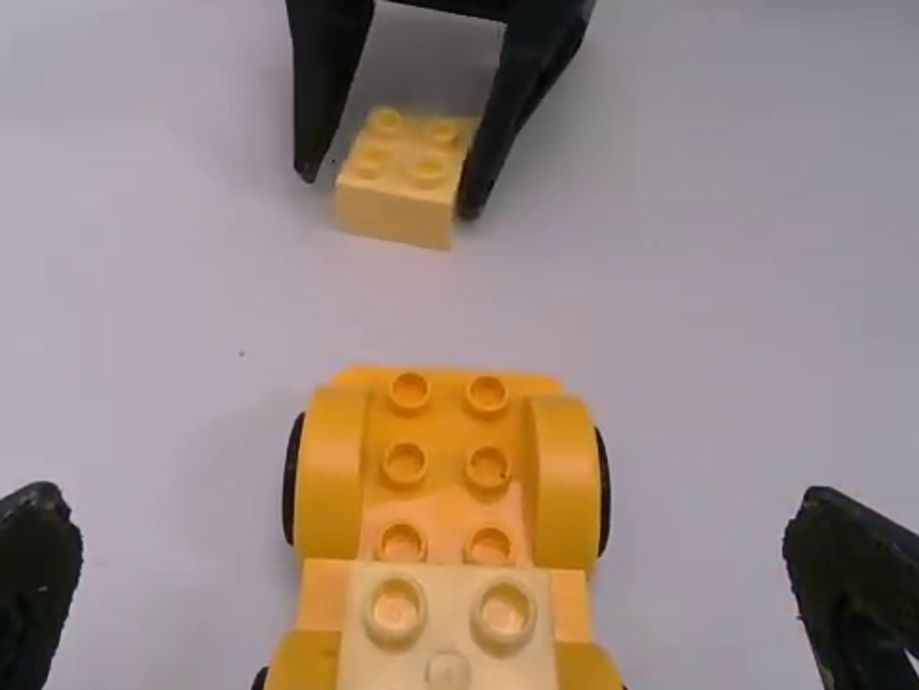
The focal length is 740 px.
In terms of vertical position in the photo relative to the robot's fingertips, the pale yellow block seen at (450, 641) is further down.
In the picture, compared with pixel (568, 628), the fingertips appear higher.
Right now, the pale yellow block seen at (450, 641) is 0.027 meters from the gripper tips.
